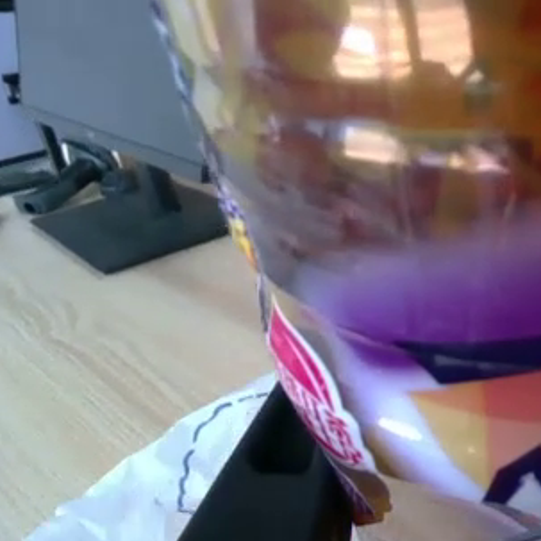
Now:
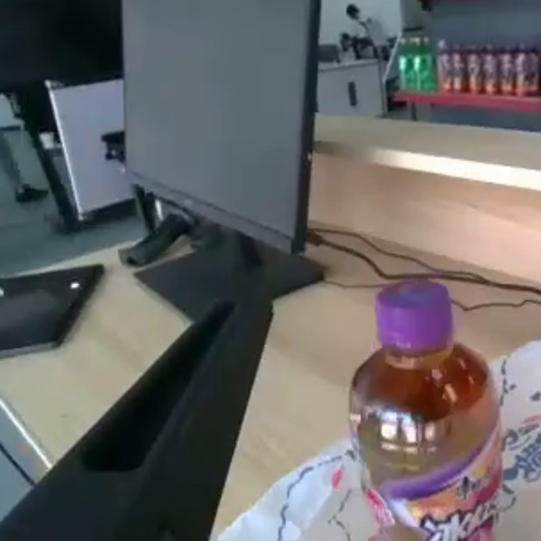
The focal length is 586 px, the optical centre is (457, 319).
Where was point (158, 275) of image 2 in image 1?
[58, 221]
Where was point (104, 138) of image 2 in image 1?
[5, 78]
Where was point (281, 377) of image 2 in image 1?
[198, 327]
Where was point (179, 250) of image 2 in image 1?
[87, 197]
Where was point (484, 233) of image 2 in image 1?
hidden
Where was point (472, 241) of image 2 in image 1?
hidden
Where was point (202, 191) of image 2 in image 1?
[108, 119]
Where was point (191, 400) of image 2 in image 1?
on the gripper
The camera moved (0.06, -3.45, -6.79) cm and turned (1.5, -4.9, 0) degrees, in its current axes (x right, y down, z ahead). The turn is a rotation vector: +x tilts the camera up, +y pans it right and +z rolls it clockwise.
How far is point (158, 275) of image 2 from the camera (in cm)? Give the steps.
In image 1: (58, 221)
Lens distortion: small
With the camera's turn undone = (58, 221) rotated by (-1.5, 4.9, 0) degrees = (129, 241)
Shift in y = 241 - 275 = -34 px
Pixels from centre = 241 - 319 = -78 px
Depth = (focal length · move down - pixels from centre · move ahead) / shift = (586 · (-3.45) - (-78) · (-6.79)) / (-34) = (-2021.7 - 529.62) / (-34) = -2551.32 / (-34) = 75.0 cm
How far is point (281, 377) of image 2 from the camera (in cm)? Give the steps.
In image 1: (198, 327)
Lens distortion: small
With the camera's turn undone = (198, 327) rotated by (-1.5, 4.9, 0) degrees = (256, 342)
Shift in y = 342 - 377 = -35 px
Pixels from centre = 342 - 319 = 23 px
Depth = (focal length · move down - pixels from centre · move ahead) / shift = (586 · (-3.45) - 23 · (-6.79)) / (-35) = (-2021.7 - (-156.17)) / (-35) = -1865.53 / (-35) = 53.3 cm
